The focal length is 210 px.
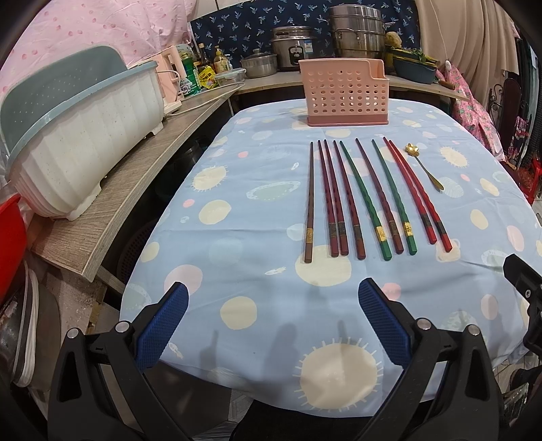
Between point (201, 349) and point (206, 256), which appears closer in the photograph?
point (201, 349)

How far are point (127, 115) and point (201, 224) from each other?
11.29 inches

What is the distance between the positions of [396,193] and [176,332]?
0.30 metres

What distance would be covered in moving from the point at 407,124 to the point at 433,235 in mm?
331

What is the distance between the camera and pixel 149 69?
12.41 inches

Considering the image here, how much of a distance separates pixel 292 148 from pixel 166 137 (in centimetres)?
26.8

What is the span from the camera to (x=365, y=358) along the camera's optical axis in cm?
12.7

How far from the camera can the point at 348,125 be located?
1.282 feet

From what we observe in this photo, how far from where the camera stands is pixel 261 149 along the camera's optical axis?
14.80 inches

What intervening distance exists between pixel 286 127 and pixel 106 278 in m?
0.46

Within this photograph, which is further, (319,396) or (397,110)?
(397,110)

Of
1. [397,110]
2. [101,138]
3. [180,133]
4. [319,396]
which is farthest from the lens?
[397,110]

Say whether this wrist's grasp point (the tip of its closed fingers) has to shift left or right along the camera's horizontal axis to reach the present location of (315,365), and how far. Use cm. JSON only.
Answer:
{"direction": "right", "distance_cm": 3.5}

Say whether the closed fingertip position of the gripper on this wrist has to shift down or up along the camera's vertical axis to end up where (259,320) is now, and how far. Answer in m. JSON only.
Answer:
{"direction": "down", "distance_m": 0.054}

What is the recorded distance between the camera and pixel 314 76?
1.085 ft

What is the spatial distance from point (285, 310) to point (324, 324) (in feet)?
0.12

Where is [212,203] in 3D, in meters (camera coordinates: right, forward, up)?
(-0.087, 0.296, 0.024)

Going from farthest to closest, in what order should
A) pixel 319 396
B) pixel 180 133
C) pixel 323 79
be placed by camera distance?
pixel 180 133, pixel 323 79, pixel 319 396

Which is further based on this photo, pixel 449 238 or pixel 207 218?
pixel 207 218

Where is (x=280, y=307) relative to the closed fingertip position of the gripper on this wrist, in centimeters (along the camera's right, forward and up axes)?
(0.9, 4.4, -4.4)

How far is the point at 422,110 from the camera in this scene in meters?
0.43

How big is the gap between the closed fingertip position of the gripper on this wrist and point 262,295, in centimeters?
6.8

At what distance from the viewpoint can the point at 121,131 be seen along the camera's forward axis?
0.972 feet

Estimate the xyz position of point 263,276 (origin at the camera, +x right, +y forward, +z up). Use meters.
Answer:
(-0.008, 0.201, -0.056)

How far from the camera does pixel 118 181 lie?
289 mm

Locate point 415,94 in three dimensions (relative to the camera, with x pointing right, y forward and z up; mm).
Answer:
(662, 655, 576)

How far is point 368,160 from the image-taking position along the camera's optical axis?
290 mm
